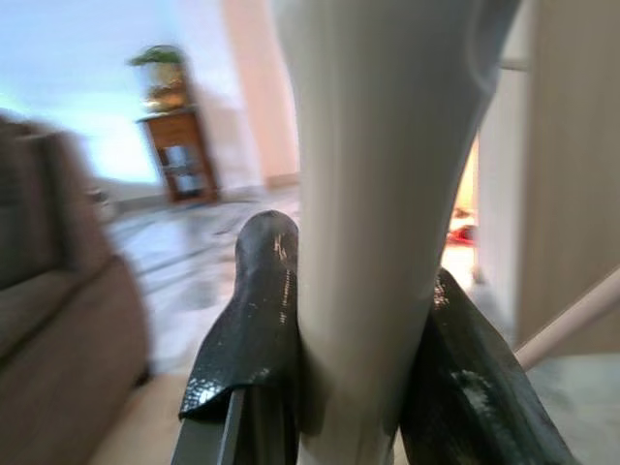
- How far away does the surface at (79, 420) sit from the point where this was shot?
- The depth of the surface at (79, 420) is 35.9 inches.
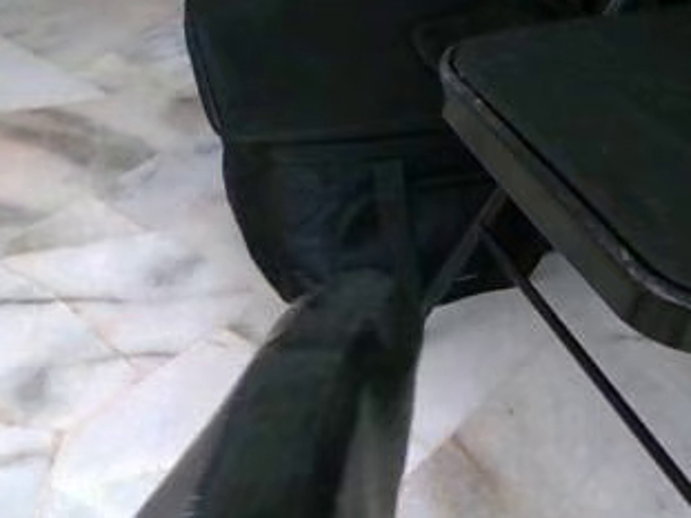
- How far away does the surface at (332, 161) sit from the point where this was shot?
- The depth of the surface at (332, 161) is 37.5 inches.
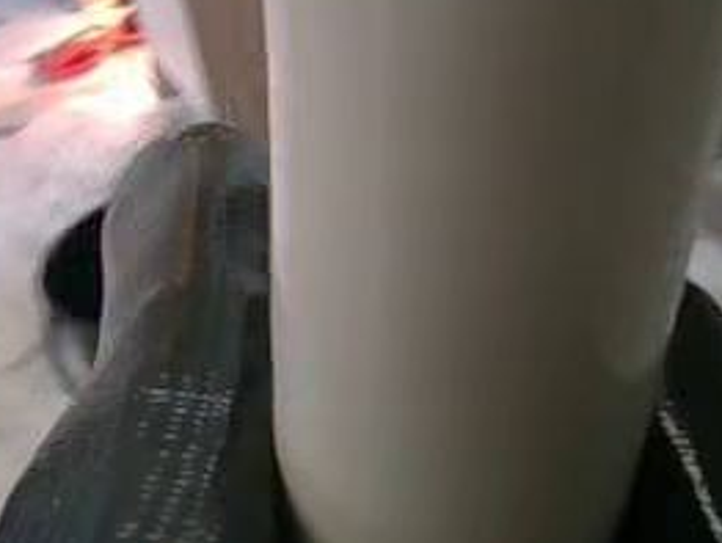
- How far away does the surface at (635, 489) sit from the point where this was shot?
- The depth of the surface at (635, 489) is 2.5 inches.
